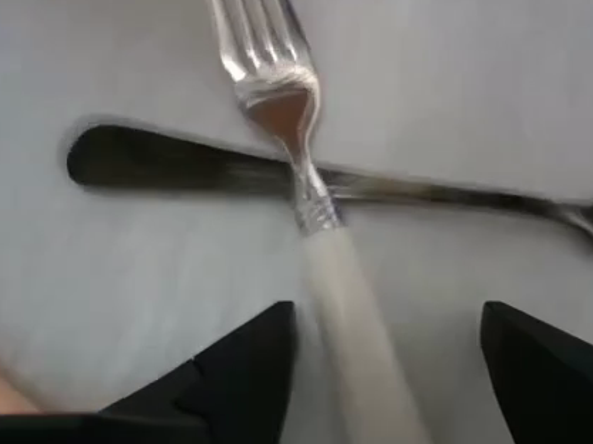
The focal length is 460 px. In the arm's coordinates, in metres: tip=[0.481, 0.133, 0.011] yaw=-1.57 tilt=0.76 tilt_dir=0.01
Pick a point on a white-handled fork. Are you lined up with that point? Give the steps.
White-handled fork: at (347, 316)
Where the gripper would land if it went straight down: (384, 329)
Offset right in the picture ~ -0.009 m
Offset up in the picture ~ 0.003 m
Picture right, in the arm's axes = (cos(yaw), sin(yaw)) = (cos(-1.57), sin(-1.57)) = (0.001, -1.000)
Picture up, in the arm's axes = (-sin(yaw), cos(yaw)) = (1.000, 0.001)
Move = offset right * picture right + offset up * picture up = -0.009 * (0.001, -1.000) + 0.003 * (1.000, 0.001) = (0.003, 0.009) m
Target = tip + move = (0.481, 0.133) + (0.003, 0.009) = (0.484, 0.142) m
Length of the move = sqrt(0.003**2 + 0.009**2) = 0.009 m
Lined up (within 0.02 m)? 0.009 < 0.02, so yes
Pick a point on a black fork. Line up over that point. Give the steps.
Black fork: at (169, 161)
Where the gripper would land if it went straight down: (384, 329)
Offset right in the picture ~ -0.058 m
Offset up in the picture ~ 0.044 m
Picture right, in the arm's axes = (cos(yaw), sin(yaw)) = (cos(-1.57), sin(-1.57)) = (0.001, -1.000)
Picture up, in the arm's axes = (-sin(yaw), cos(yaw)) = (1.000, 0.001)
Move = offset right * picture right + offset up * picture up = -0.058 * (0.001, -1.000) + 0.044 * (1.000, 0.001) = (0.044, 0.058) m
Target = tip + move = (0.481, 0.133) + (0.044, 0.058) = (0.525, 0.191) m
Length of the move = sqrt(0.044**2 + 0.058**2) = 0.073 m
Lined up before the move (within 0.02 m)? 0.073 >= 0.02, so no
